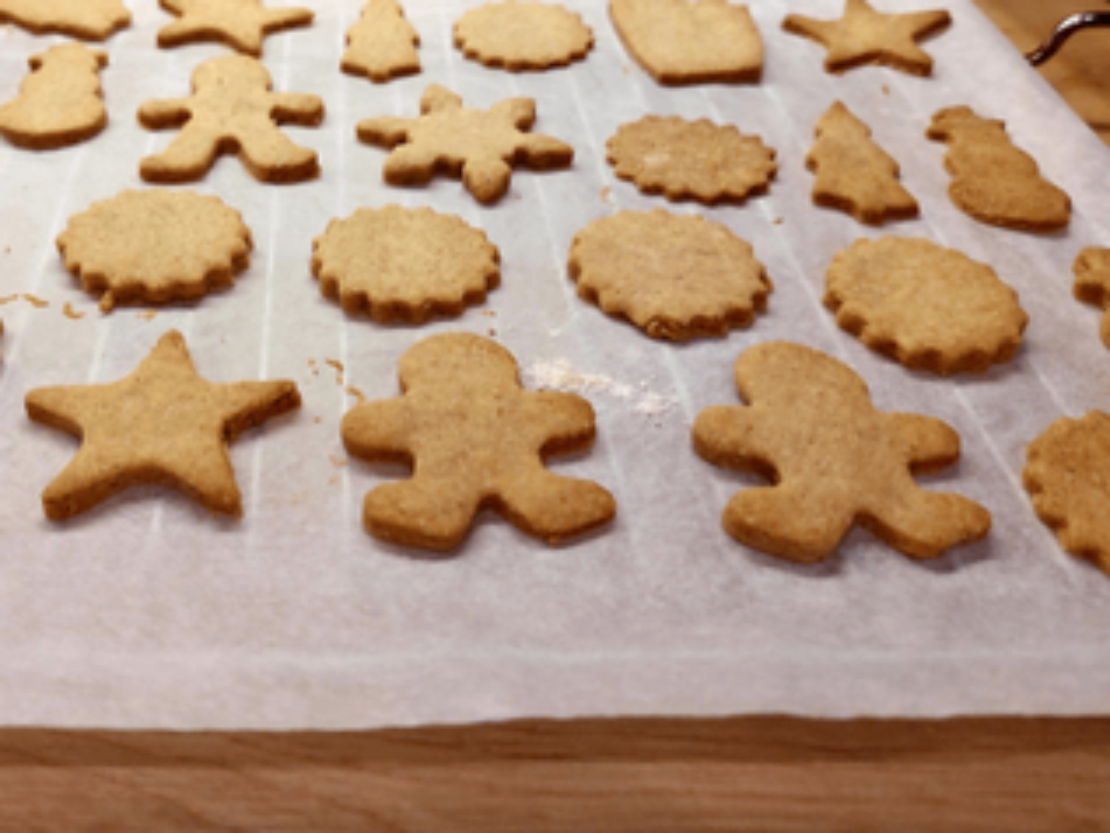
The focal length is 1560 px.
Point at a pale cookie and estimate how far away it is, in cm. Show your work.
Location: (831, 460)
Opposite edges: (709, 407), (985, 533)
Span in the image = sqrt((985 - 709)^2 + (533 - 407)^2) = 303 px
Actual span ≈ 6.7 cm
Distance from the camera = focal length * actual span / span in the image = 1560 * 6.7 / 303 = 34.5 cm
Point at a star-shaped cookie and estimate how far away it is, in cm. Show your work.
Location: (155, 432)
Opposite edges: (43, 491), (299, 400)
Span in the image = sqrt((299 - 43)^2 + (491 - 400)^2) = 272 px
Actual span ≈ 6.1 cm
Distance from the camera = focal length * actual span / span in the image = 1560 * 6.1 / 272 = 35.0 cm
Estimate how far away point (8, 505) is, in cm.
34.0
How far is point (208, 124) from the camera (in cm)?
46.7
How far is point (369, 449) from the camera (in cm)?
34.9
